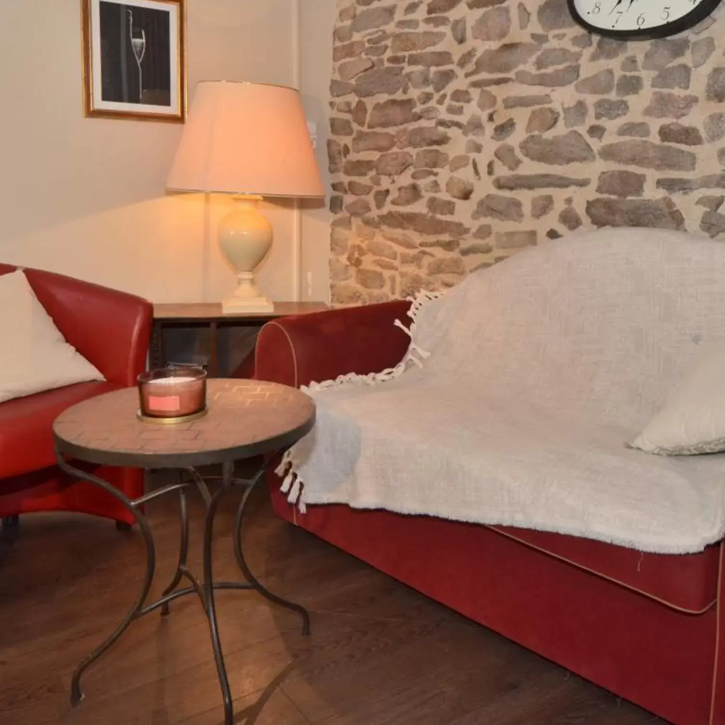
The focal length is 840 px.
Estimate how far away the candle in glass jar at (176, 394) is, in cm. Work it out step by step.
Endpoints: (140, 400), (206, 394)
Real span ≈ 14.1 cm
Apparent span = √((206 - 140)² + (400 - 394)²) = 66 px
Distance from the camera = focal length · real span / apparent span = 840 · 14.1 / 66 = 179.5 cm
